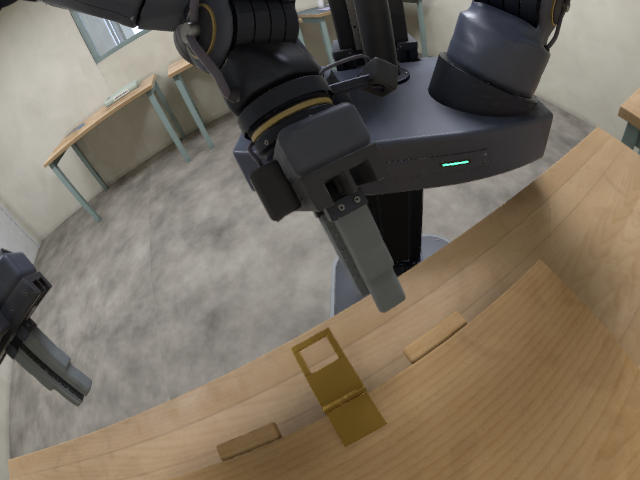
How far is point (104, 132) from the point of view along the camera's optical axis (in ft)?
7.859

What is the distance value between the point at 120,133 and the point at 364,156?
11.066 feet

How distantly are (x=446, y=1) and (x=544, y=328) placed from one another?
340.2 centimetres

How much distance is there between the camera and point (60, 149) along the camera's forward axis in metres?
1.696

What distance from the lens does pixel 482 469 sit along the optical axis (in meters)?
0.142

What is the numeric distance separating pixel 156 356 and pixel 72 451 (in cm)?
113.9

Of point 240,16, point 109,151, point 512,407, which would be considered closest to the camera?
point 240,16

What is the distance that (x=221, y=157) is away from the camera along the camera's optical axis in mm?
2312

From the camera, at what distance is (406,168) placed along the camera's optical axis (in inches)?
13.17

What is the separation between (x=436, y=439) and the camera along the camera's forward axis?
168 millimetres

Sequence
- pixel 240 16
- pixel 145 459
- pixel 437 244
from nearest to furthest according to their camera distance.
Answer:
pixel 240 16, pixel 145 459, pixel 437 244

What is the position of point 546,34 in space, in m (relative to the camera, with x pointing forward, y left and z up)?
(0.226, -0.285, 0.258)

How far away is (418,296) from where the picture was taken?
0.318 meters

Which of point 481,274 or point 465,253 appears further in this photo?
point 465,253

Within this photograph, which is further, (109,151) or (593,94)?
(109,151)

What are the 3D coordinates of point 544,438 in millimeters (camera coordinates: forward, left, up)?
(139, -168, -149)

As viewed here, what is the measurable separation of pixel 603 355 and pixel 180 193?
7.985 ft

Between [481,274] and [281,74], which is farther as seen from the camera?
[481,274]

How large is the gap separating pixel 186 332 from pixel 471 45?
1.512 m

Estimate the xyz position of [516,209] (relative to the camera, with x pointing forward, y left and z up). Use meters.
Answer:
(0.354, -0.280, 0.044)

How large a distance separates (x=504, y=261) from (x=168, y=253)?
184.3 centimetres

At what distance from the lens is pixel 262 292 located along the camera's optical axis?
4.475 ft

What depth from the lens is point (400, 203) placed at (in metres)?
0.771
